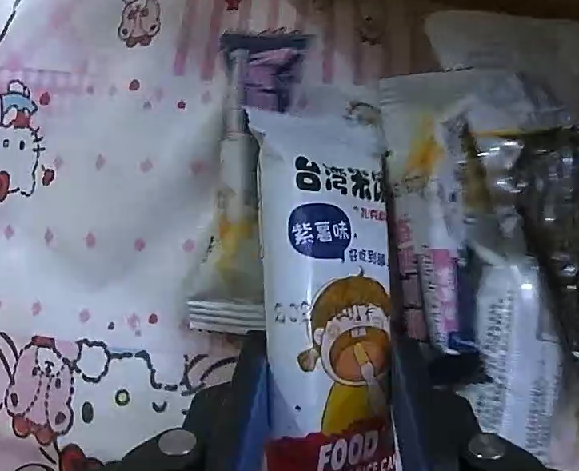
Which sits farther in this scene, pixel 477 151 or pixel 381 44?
pixel 381 44

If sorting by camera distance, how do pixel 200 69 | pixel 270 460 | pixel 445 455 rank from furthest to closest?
pixel 200 69
pixel 270 460
pixel 445 455

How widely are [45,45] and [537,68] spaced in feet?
0.536

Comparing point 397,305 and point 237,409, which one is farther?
point 397,305

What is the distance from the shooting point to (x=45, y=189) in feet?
0.455

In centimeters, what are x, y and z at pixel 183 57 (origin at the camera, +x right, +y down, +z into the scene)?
(-3.4, -5.6, 14.7)

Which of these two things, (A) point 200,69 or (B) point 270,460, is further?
(A) point 200,69

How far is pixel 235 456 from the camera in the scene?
0.078 metres

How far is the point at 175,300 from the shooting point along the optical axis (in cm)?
13.6

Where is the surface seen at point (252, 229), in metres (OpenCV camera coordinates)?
(-0.010, -0.001, 0.128)

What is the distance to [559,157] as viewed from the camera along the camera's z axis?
0.129 m

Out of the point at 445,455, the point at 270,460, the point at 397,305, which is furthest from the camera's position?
the point at 397,305

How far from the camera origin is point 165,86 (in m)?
0.146

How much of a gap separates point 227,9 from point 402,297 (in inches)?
4.27

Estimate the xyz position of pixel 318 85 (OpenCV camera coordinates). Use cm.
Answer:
(0.9, -4.7, 15.0)

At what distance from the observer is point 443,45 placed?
13.2cm

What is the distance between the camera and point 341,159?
0.119 meters

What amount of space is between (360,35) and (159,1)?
2.72 inches

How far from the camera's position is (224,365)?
0.133 meters

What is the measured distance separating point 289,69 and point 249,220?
47 mm

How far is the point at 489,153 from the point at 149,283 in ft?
0.334

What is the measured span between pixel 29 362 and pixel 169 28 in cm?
11.3

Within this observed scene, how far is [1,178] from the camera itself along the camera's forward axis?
137mm
